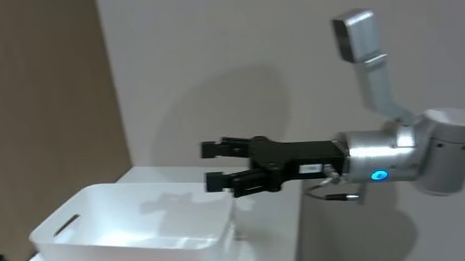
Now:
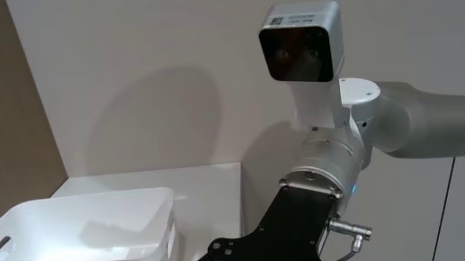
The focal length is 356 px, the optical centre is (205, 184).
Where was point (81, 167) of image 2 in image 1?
[146, 158]
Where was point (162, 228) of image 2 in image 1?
[220, 224]
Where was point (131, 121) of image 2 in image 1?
[198, 117]
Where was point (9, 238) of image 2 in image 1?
[78, 215]
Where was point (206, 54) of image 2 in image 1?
[279, 55]
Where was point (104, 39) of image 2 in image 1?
[181, 35]
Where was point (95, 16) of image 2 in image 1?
[175, 13]
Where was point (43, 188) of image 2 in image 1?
[110, 174]
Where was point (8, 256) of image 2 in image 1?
[76, 232]
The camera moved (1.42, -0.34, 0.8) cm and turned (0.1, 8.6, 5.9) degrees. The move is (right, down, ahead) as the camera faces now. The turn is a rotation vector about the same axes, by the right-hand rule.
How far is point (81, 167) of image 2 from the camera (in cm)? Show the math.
Same point in image 1: (146, 158)
Lens distortion: small
Without the rotation = (146, 158) rotated by (-0.1, -8.6, -5.9) degrees = (87, 167)
Parallax in x = 87 − 81 = 6 px, too small to triangulate
Estimated depth ≈ 96.8 cm
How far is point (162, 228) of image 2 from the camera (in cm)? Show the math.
Same point in image 1: (220, 224)
Lens distortion: small
Without the rotation = (220, 224) rotated by (-0.1, -8.6, -5.9) degrees = (171, 226)
Parallax in x = 171 − 162 = 9 px, too small to triangulate
Estimated depth ≈ 64.9 cm
